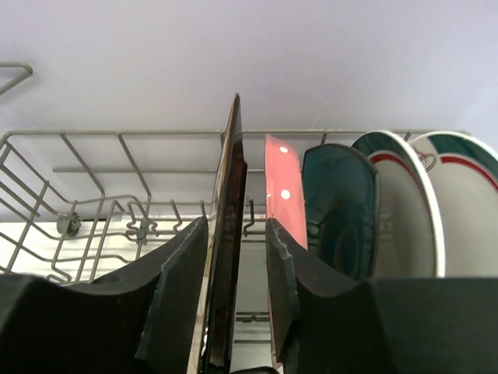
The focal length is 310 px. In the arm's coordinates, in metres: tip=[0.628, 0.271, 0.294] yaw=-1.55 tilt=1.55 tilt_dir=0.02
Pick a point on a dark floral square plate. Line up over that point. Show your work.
Dark floral square plate: at (229, 234)
Where the gripper would land: (254, 339)
Offset right in the image ≈ -0.006 m
Offset up in the image ≈ 0.012 m
Image right, in the arm's axes = (cos(yaw), sin(yaw)) = (cos(-1.55), sin(-1.55)) = (0.021, -1.000)
Image up, in the arm's axes = (-sin(yaw), cos(yaw)) = (1.000, 0.021)
Move = offset right · image right + offset up · image up = -0.006 · (0.021, -1.000) + 0.012 · (1.000, 0.021) = (0.012, 0.006) m
Target = tip + move = (0.628, 0.271) + (0.012, 0.006) = (0.640, 0.277) m
Length of the move = √(0.012² + 0.006²) = 0.013 m
Lined up before moving (within 0.02 m)? 0.013 < 0.02, so yes
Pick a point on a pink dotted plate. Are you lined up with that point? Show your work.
Pink dotted plate: at (284, 195)
Where the gripper would land: (254, 339)
Offset right in the image ≈ 0.028 m
Offset up in the image ≈ 0.040 m
Image right, in the arm's axes = (cos(yaw), sin(yaw)) = (cos(-1.55), sin(-1.55)) = (0.021, -1.000)
Image up, in the arm's axes = (-sin(yaw), cos(yaw)) = (1.000, 0.021)
Move = offset right · image right + offset up · image up = 0.028 · (0.021, -1.000) + 0.040 · (1.000, 0.021) = (0.041, -0.027) m
Target = tip + move = (0.628, 0.271) + (0.041, -0.027) = (0.669, 0.244) m
Length of the move = √(0.041² + (-0.027)²) = 0.049 m
Lined up (within 0.02 m)? 0.049 ≥ 0.02, so no
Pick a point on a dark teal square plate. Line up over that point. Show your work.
Dark teal square plate: at (343, 210)
Where the gripper would land: (254, 339)
Offset right in the image ≈ 0.077 m
Offset up in the image ≈ 0.058 m
Image right, in the arm's axes = (cos(yaw), sin(yaw)) = (cos(-1.55), sin(-1.55)) = (0.021, -1.000)
Image up, in the arm's axes = (-sin(yaw), cos(yaw)) = (1.000, 0.021)
Move = offset right · image right + offset up · image up = 0.077 · (0.021, -1.000) + 0.058 · (1.000, 0.021) = (0.060, -0.076) m
Target = tip + move = (0.628, 0.271) + (0.060, -0.076) = (0.688, 0.195) m
Length of the move = √(0.060² + (-0.076)²) = 0.097 m
Lined up before moving (within 0.02 m)? 0.097 ≥ 0.02, so no
